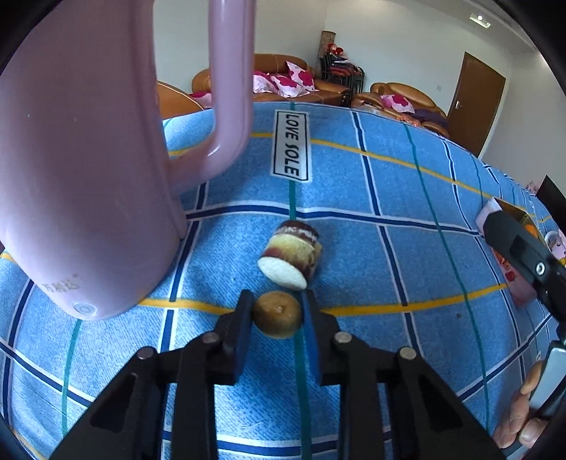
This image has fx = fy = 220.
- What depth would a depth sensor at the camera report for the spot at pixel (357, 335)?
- About 11.2 centimeters from the camera.
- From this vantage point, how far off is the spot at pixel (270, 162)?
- 18.0 centimeters from the camera.
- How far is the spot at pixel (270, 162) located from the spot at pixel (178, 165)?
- About 8.6 centimeters, straight-line.
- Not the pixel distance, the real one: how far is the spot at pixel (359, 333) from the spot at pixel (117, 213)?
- It comes to 14.6 centimeters.
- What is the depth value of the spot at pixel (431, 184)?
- That's 20.4 centimeters.
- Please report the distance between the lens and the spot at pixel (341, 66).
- Roughly 253.9 centimeters.
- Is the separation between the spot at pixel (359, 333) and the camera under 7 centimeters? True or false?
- False
